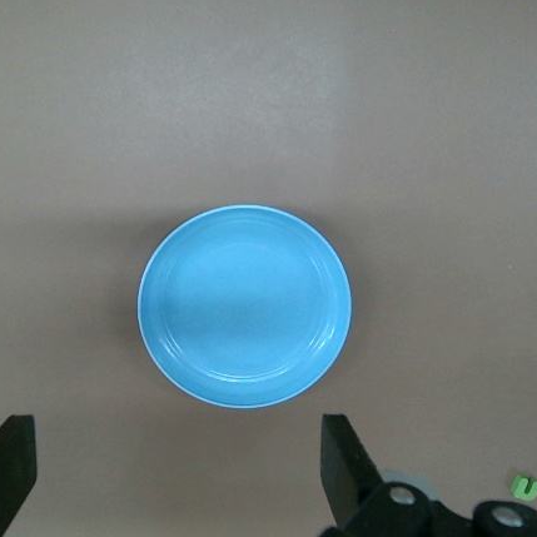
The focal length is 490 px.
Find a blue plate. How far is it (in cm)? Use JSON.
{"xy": [244, 302], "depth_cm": 46.9}
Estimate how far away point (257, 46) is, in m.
0.43
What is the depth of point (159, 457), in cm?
50.7
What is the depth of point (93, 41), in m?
0.43
